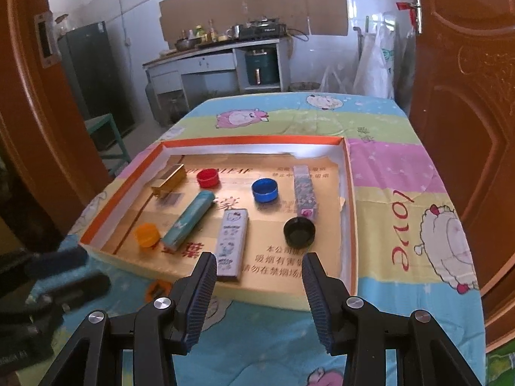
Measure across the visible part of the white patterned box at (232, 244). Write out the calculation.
True size ≈ 2.8 cm
Endpoints: (216, 242), (244, 246)
Size in the image = √((244 − 216)² + (246 − 242)²) = 28 px
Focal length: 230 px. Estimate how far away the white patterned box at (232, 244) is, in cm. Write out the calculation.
Distance from the camera = focal length × true size ÷ size in the image = 230 × 2.8 ÷ 28 = 23.0 cm
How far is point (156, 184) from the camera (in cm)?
29.5
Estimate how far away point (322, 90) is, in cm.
118.6
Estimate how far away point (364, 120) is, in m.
0.415
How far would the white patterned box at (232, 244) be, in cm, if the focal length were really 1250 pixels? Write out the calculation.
Distance from the camera = focal length × true size ÷ size in the image = 1250 × 2.8 ÷ 28 = 125.0 cm
